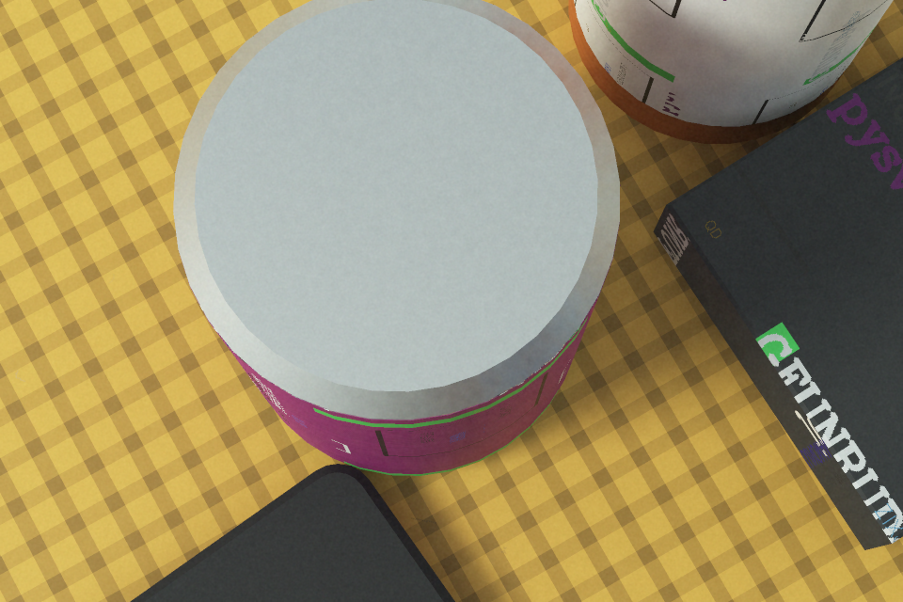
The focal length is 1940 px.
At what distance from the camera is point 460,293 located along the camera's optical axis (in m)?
0.314

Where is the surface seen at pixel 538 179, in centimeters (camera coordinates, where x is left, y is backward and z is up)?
(-1.4, -31.7, 2.0)

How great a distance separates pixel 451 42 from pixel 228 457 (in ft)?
0.438

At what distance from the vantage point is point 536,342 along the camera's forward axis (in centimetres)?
31.3

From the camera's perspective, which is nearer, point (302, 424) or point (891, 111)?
point (302, 424)

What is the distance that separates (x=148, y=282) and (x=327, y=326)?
0.123 m

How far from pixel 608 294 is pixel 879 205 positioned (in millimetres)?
62

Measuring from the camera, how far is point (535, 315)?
12.34 inches

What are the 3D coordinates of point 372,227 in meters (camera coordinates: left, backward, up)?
(0.013, -0.316, 0.012)

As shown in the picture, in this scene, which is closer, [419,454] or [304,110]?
[304,110]

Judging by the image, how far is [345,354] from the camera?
31.2 cm

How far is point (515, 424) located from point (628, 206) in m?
0.071

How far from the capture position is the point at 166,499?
0.418m

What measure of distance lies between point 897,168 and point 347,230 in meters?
0.140

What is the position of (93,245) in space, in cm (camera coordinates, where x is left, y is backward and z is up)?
(7.9, -42.8, 1.2)

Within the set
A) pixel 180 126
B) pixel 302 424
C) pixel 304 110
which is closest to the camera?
pixel 304 110

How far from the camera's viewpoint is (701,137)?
1.403 feet

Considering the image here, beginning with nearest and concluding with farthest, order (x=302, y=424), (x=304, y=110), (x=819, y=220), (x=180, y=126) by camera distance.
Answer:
(x=304, y=110) < (x=302, y=424) < (x=819, y=220) < (x=180, y=126)

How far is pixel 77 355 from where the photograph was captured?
424mm

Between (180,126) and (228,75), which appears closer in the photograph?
(228,75)

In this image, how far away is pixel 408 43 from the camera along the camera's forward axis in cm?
32.1

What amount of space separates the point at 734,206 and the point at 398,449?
0.092 meters

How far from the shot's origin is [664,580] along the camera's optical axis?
41.5 cm
